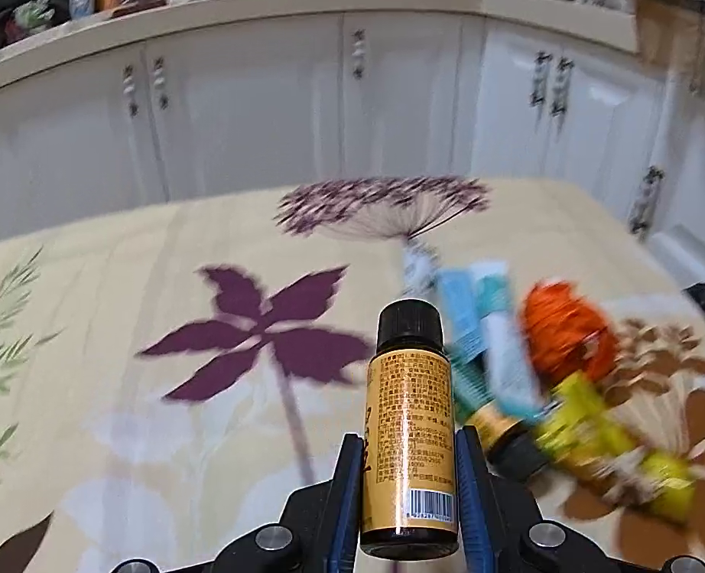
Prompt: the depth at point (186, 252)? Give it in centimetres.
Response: Point (186, 252) sits about 32.1 centimetres away.

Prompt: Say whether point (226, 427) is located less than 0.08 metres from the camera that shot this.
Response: No

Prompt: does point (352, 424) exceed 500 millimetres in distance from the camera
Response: No

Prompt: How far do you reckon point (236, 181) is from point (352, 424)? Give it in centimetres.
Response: That's roughly 99.7 centimetres.

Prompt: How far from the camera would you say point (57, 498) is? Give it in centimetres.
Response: I'd estimate 16.7 centimetres.

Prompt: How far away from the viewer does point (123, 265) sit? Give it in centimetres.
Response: 31.5 centimetres, roughly.

